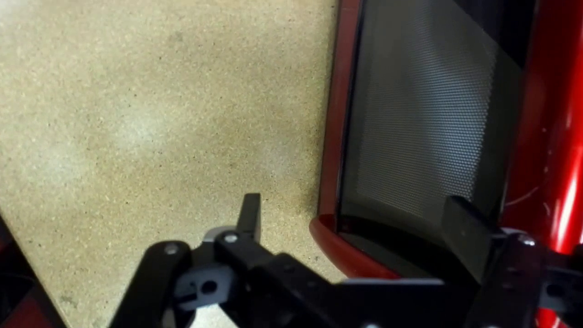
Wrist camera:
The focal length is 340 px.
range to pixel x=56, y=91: 32.3 centimetres
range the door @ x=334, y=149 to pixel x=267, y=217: 12.3 centimetres
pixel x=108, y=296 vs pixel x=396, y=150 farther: pixel x=108, y=296
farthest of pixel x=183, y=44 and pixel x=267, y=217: pixel x=267, y=217
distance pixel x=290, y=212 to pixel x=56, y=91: 28.6 centimetres
